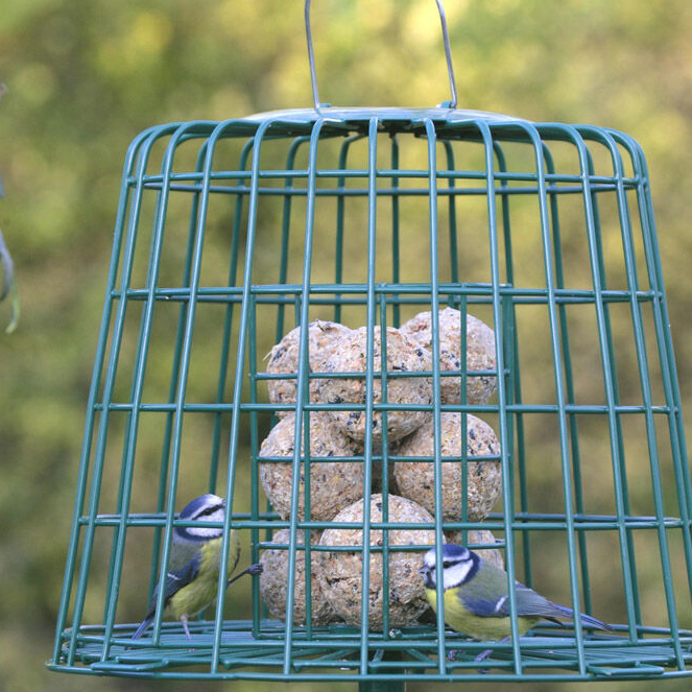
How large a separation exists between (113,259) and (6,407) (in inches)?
191

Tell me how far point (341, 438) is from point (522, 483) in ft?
2.96

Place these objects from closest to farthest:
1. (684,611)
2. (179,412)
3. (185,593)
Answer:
(179,412), (185,593), (684,611)

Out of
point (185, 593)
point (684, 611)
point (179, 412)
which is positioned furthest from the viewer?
point (684, 611)

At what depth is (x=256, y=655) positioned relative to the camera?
8.64ft

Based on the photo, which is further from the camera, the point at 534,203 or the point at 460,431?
the point at 534,203

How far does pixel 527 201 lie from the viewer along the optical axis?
751 centimetres

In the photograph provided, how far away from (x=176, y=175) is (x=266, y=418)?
175 inches

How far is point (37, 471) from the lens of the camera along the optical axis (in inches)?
302

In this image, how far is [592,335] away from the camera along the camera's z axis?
25.2 ft

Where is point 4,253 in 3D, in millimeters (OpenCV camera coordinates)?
(-688, -187, 2701)

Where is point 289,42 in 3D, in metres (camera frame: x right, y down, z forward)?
(-0.33, -1.78, 7.84)

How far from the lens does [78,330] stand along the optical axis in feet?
25.0

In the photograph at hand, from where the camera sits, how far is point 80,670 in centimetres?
251

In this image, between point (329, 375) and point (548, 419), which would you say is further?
point (548, 419)

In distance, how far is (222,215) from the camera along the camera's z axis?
782 cm

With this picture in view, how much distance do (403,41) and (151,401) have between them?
2.49 meters

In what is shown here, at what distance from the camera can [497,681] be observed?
235cm

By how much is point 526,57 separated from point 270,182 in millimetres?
1628

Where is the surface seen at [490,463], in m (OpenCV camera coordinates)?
(0.32, 0.26, 2.92)

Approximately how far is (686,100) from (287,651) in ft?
20.2

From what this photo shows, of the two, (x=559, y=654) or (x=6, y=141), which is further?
(x=6, y=141)

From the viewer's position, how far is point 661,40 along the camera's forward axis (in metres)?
7.80
